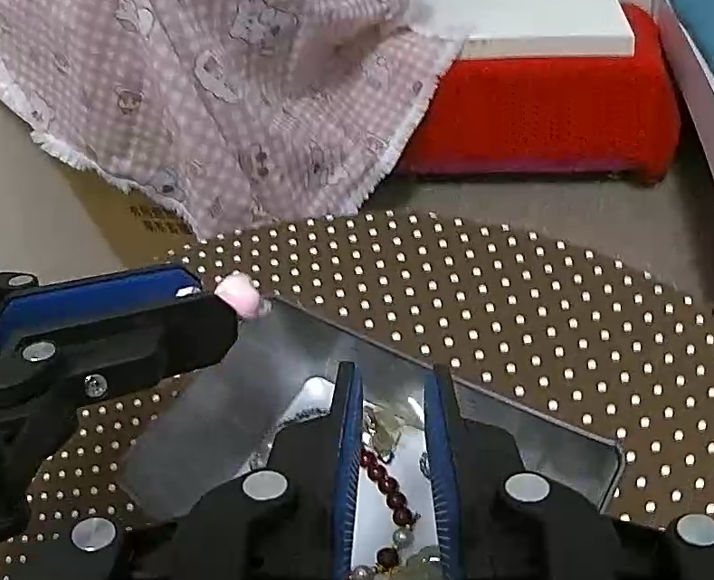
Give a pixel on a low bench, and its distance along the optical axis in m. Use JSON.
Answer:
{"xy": [544, 97], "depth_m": 1.047}

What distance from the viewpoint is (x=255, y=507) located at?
0.256 ft

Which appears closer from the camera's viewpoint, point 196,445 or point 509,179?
point 196,445

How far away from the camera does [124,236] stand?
1125 mm

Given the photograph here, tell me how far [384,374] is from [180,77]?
0.634 meters

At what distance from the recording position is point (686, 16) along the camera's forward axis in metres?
0.916

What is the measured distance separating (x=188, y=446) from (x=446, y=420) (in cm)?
13.3

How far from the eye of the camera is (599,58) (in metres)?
0.973

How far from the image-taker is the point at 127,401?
0.280 m

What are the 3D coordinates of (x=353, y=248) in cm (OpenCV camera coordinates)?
(-0.2, -2.3, 31.1)

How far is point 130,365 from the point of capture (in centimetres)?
10.8

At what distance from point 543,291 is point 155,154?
74.3 centimetres

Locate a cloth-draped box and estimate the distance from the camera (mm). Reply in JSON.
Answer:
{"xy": [209, 42], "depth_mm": 725}

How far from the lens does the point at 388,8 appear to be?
39.47 inches

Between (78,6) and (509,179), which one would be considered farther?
(509,179)

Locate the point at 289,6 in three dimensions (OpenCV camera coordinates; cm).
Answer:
(-11.4, -45.1, 81.2)

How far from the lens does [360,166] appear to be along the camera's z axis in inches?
40.99

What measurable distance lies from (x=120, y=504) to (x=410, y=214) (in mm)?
221

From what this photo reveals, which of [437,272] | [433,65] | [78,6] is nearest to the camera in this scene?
[437,272]
